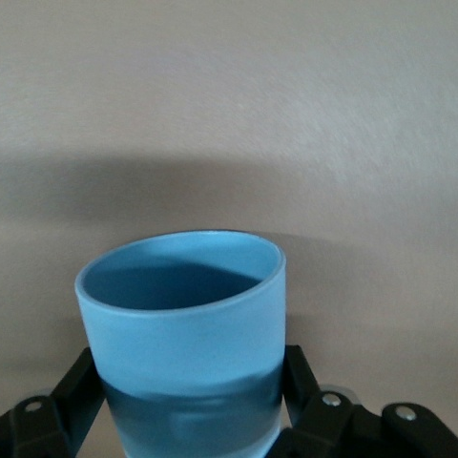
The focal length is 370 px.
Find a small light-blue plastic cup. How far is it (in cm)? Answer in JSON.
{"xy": [200, 379], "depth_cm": 11.8}
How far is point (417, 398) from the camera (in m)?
0.179
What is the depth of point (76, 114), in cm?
16.3
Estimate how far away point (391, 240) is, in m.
0.165
